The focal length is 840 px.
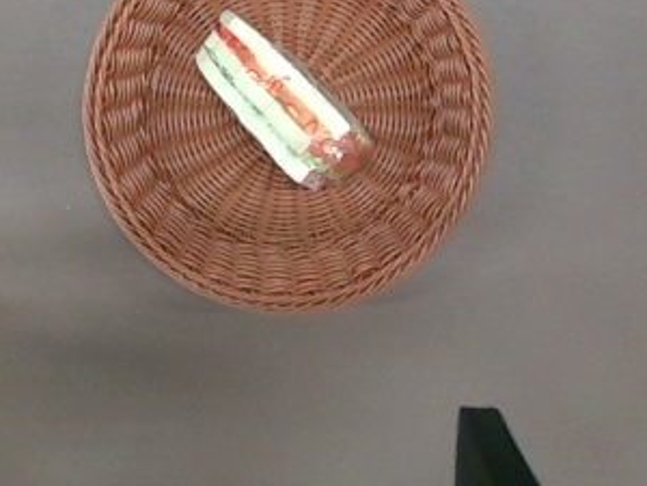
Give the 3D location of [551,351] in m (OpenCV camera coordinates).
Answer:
(0.178, 0.083, 0.679)

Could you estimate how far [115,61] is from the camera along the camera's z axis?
1.791 feet

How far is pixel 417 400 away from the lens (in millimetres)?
682

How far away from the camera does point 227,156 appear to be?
61.0cm

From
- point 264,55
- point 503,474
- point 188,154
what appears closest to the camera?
point 503,474

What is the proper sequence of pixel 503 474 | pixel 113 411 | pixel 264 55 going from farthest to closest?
pixel 113 411 > pixel 264 55 > pixel 503 474

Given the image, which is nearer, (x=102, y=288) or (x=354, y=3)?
(x=354, y=3)

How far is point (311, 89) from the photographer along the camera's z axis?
0.548 metres

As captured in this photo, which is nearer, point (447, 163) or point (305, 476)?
point (447, 163)

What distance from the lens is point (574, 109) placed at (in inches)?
24.79

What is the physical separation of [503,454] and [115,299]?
0.548 m

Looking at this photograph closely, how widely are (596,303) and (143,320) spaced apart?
35.2 cm

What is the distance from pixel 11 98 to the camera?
60.1cm

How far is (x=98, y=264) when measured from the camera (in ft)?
2.093

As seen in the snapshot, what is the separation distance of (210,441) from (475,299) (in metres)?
0.237

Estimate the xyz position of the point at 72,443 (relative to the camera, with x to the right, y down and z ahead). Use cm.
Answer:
(-20.0, 15.8, 67.4)

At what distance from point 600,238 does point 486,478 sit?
0.562 meters

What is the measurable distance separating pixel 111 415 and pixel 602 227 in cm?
41.0

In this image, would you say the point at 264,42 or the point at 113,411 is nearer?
the point at 264,42

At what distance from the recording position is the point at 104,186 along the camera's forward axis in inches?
21.92

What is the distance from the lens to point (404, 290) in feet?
2.160

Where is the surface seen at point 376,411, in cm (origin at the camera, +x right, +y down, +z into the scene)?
(4.1, 13.1, 68.1)

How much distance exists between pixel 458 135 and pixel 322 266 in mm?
134
